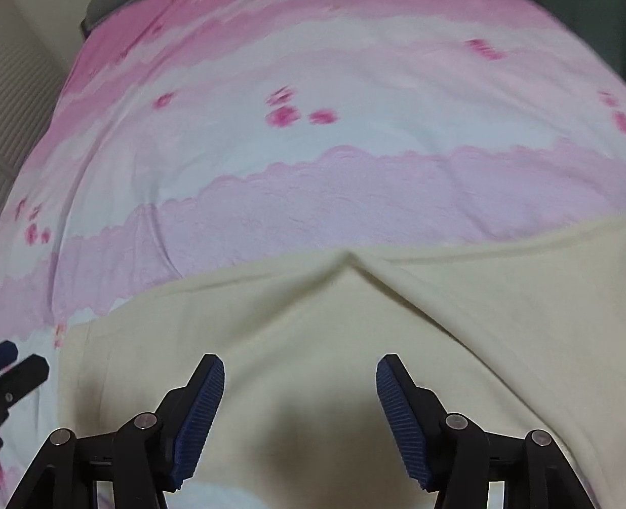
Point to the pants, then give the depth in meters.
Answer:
(345, 332), 0.259 meters

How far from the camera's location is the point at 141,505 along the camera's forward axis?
0.129 feet

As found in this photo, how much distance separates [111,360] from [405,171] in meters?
0.391

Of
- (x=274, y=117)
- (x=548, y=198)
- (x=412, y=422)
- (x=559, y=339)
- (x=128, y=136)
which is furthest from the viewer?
(x=128, y=136)

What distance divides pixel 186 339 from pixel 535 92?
56.5 cm

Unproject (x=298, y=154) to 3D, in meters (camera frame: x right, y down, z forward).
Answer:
(-0.015, -0.112, 0.336)

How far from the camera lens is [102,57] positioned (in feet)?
2.497

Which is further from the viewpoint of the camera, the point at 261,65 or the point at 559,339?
the point at 261,65

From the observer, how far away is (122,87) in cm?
61.7

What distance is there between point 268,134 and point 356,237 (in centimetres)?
17.4

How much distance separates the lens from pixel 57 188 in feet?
1.532

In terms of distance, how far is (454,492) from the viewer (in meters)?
0.046

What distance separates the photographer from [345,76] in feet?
1.276

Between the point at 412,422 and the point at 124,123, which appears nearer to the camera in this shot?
the point at 412,422

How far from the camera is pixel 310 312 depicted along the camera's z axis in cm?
27.3

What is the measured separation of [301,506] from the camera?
20.4 centimetres

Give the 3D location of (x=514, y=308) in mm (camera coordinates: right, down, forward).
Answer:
(187, 47, 241)

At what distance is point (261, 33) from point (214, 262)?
0.517m
